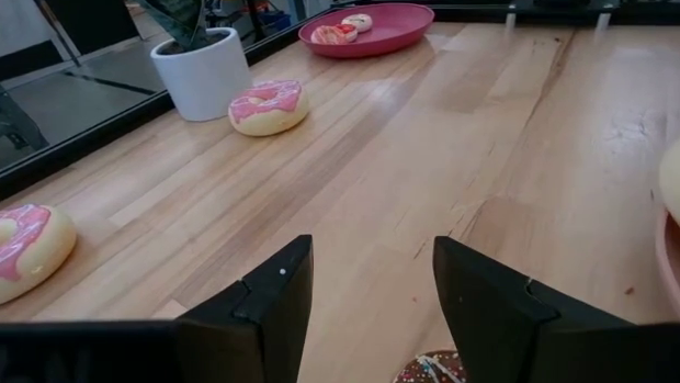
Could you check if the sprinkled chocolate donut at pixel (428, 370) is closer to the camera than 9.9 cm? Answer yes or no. No.
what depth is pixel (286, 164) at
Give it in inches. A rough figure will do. 12
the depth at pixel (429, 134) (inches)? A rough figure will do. 12
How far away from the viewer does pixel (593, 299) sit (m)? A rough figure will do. 0.17
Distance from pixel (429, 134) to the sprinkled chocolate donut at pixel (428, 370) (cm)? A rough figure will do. 21
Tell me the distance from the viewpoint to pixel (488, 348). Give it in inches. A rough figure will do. 3
